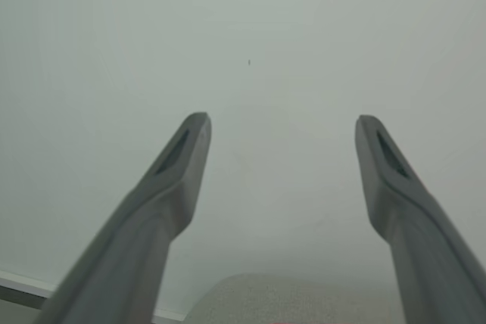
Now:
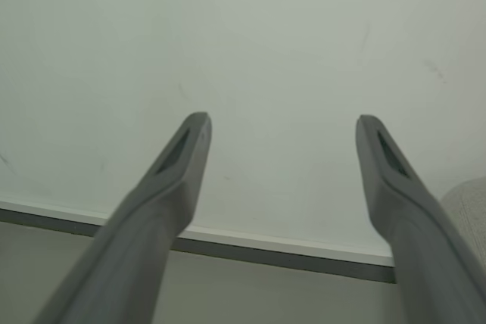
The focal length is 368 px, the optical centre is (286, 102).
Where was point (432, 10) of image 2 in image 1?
[275, 128]
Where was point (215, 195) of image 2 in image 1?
[40, 247]
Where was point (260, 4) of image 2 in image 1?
[117, 79]
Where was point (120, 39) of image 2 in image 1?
out of view
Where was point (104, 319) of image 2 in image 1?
on the gripper
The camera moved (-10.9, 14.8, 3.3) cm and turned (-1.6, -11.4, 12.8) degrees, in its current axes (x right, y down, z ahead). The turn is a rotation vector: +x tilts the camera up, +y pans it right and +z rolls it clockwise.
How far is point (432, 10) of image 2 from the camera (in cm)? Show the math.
Same point in image 1: (275, 128)
Lens distortion: small
Corrected for the turn = (275, 128) rotated by (1.6, 11.4, -12.8) degrees = (353, 112)
Shift in y = 112 - 10 = 102 px
Pixels from centre = 112 - 102 = 10 px
Depth = (focal length · move down - pixels from centre · move ahead) / shift = (368 · 14.8 - 10 · 3.3) / 102 = (5446.4 - 33) / 102 = 5413.4 / 102 = 53.1 cm
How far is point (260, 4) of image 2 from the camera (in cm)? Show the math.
Same point in image 1: (117, 79)
Lens distortion: small
Corrected for the turn = (117, 79) rotated by (1.6, 11.4, -12.8) degrees = (197, 98)
Shift in y = 98 - 4 = 94 px
Pixels from centre = 98 - 102 = -4 px
Depth = (focal length · move down - pixels from centre · move ahead) / shift = (368 · 14.8 - (-4) · 3.3) / 94 = (5446.4 - (-13.2)) / 94 = 5459.6 / 94 = 58.1 cm
